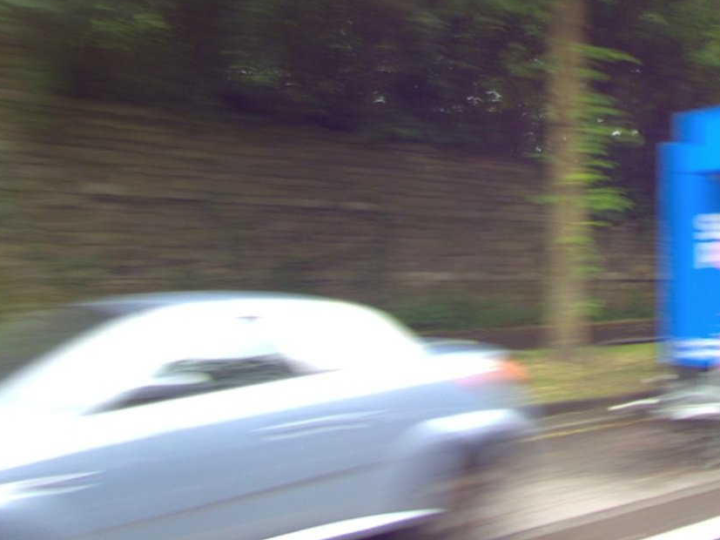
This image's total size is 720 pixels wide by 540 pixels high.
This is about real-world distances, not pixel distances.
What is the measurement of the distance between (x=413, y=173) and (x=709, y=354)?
28.1ft

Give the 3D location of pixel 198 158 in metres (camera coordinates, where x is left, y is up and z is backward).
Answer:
(2.28, 1.58, -13.16)

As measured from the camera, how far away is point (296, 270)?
13.8 meters

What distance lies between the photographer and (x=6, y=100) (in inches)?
472

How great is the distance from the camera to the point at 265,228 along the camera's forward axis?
13.6 m

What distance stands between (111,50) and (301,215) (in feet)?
13.3

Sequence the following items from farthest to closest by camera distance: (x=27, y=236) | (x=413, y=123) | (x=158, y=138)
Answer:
(x=413, y=123) > (x=158, y=138) > (x=27, y=236)

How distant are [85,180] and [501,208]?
286 inches

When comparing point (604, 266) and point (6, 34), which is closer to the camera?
point (6, 34)

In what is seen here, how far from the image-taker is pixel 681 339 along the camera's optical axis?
7.32 metres

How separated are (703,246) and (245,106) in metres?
10.1

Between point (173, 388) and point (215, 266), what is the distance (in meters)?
8.15

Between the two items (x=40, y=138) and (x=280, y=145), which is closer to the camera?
(x=40, y=138)

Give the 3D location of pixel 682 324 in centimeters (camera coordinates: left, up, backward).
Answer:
(-285, -47, -732)

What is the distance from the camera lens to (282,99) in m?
14.7

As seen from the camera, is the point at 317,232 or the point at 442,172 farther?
the point at 442,172

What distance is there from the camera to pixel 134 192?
12677mm

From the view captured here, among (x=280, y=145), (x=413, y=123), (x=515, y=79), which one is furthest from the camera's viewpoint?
(x=515, y=79)

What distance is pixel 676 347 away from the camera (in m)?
7.35

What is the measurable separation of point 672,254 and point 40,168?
8427 millimetres

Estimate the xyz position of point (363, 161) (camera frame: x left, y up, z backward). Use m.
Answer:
(-0.10, 1.75, -14.59)

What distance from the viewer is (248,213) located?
530 inches

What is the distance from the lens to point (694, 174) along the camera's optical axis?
23.6 ft
